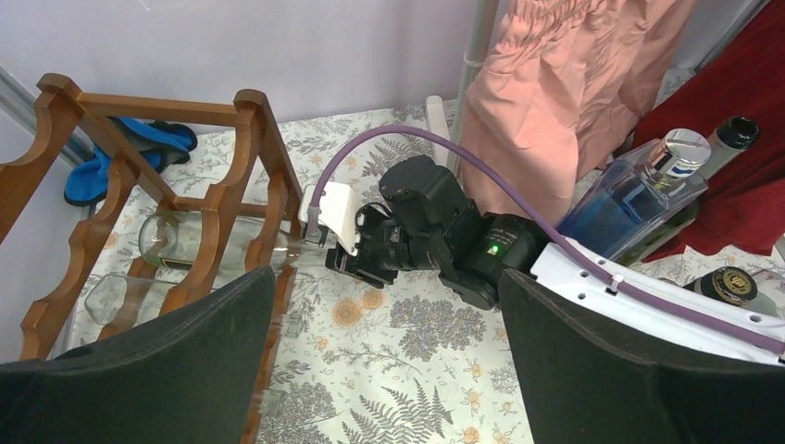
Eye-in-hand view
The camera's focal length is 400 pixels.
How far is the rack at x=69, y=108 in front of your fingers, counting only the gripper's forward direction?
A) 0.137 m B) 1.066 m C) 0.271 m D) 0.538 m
C)

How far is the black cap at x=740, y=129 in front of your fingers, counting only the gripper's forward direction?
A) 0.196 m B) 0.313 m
A)

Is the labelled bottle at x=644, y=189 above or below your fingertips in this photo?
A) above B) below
A)

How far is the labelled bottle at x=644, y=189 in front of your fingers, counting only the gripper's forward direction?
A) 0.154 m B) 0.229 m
A)

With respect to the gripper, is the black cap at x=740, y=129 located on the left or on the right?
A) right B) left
A)

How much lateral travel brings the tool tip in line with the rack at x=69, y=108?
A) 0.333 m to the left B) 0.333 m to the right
A)

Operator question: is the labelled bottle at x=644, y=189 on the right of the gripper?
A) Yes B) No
A)

